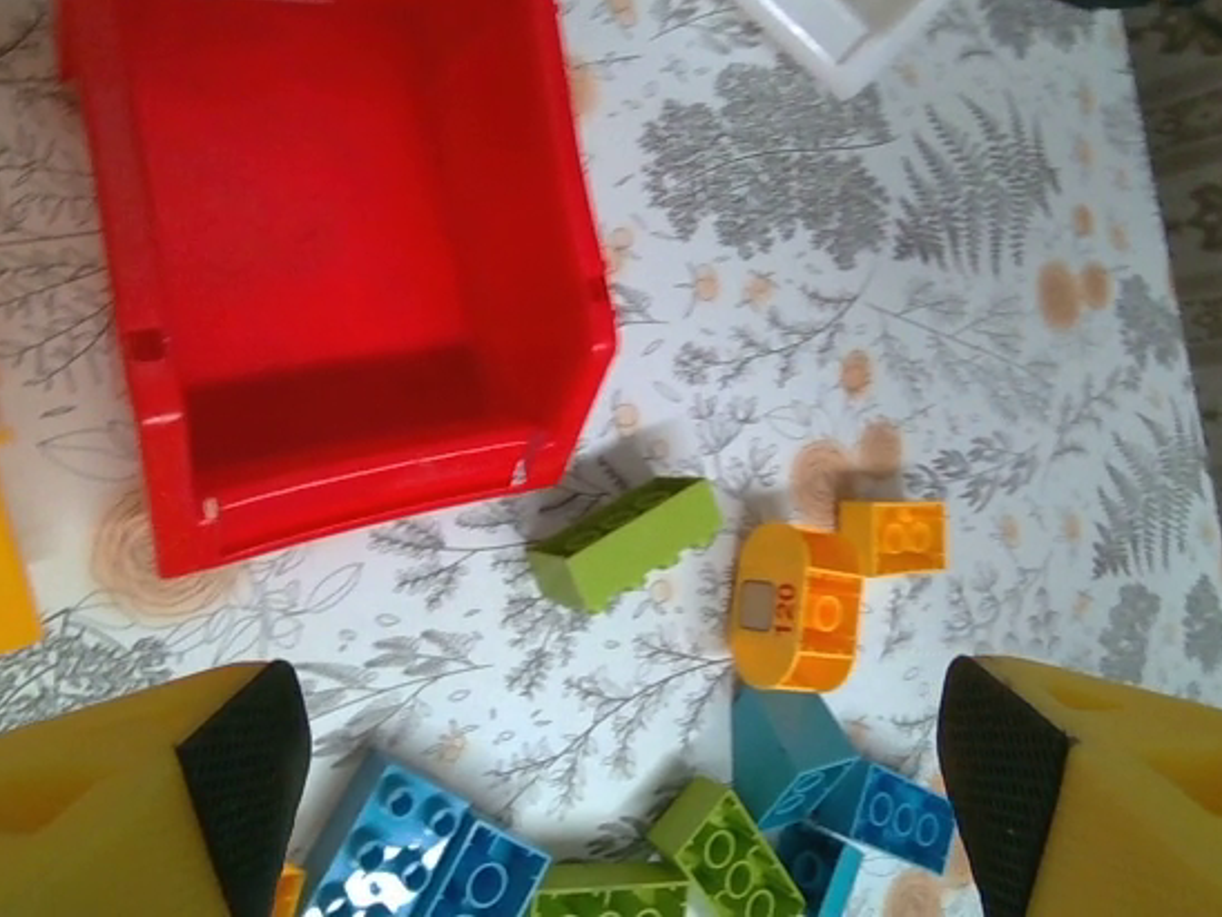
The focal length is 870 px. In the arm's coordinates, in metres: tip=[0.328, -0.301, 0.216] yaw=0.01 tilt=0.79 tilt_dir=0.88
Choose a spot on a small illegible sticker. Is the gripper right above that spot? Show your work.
Small illegible sticker: pixel (759, 612)
Spot straight below the gripper: (258, 572)
Gap right in the picture ≈ 0.180 m
Gap up in the picture ≈ -0.024 m
Picture right, in the arm's axes = (cos(yaw), sin(yaw)) = (cos(0.01), sin(0.01)) = (1.000, 0.010)
Picture up, in the arm's axes = (-sin(yaw), cos(yaw)) = (-0.010, 1.000)
Move = gap right × picture right + gap up × picture up = 0.180 × (1.000, 0.010) + (-0.024) × (-0.010, 1.000) = (0.180, -0.022) m
New position = tip + move = (0.328, -0.301) + (0.180, -0.022) = (0.508, -0.323) m
Length of the move = √(0.180² + (-0.022)²) = 0.181 m
Lined up (within 0.02 m)? 0.181 ≥ 0.02, so no
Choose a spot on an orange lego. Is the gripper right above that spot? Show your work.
Orange lego: pixel (817, 645)
Spot straight below the gripper: (258, 572)
Gap right in the picture ≈ 0.192 m
Gap up in the picture ≈ -0.035 m
Picture right, in the arm's axes = (cos(yaw), sin(yaw)) = (cos(0.01), sin(0.01)) = (1.000, 0.010)
Picture up, in the arm's axes = (-sin(yaw), cos(yaw)) = (-0.010, 1.000)
Move = gap right × picture right + gap up × picture up = 0.192 × (1.000, 0.010) + (-0.035) × (-0.010, 1.000) = (0.192, -0.033) m
New position = tip + move = (0.328, -0.301) + (0.192, -0.033) = (0.520, -0.334) m
Length of the move = √(0.192² + (-0.033)²) = 0.195 m
Lined up (within 0.02 m)? 0.195 ≥ 0.02, so no
